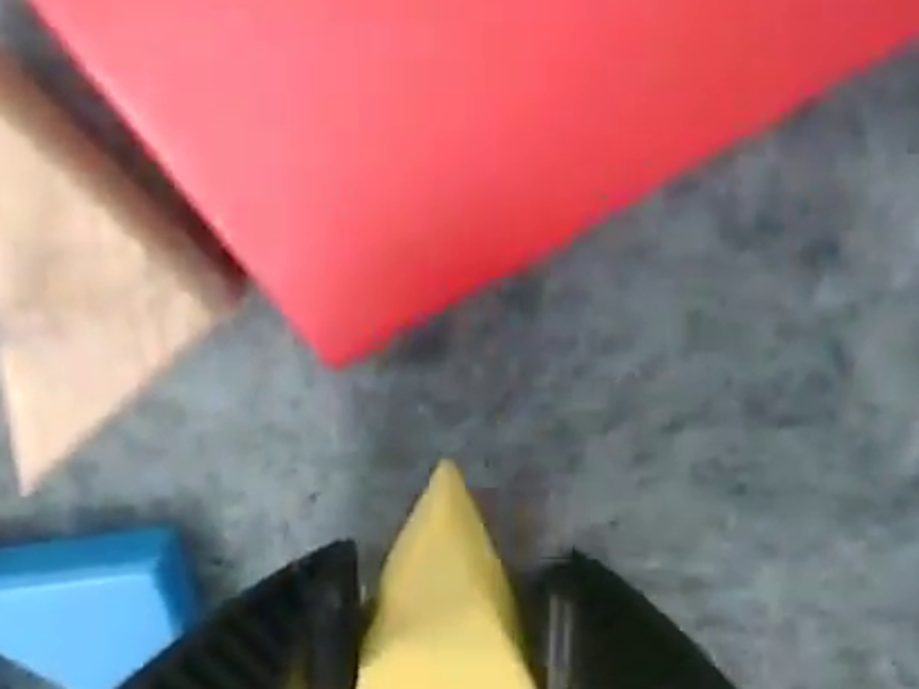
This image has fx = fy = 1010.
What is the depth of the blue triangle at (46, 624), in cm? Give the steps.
True size ≈ 1.8 cm
Edges: (36, 542), (55, 686)
Size in pixels = √((55 - 36)² + (686 - 542)²) = 145 px
Depth = focal length × true size / size in pixels = 1010 × 1.8 / 145 = 12.5 cm
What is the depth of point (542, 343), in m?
0.108
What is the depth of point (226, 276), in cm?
10.3
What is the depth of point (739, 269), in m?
0.103
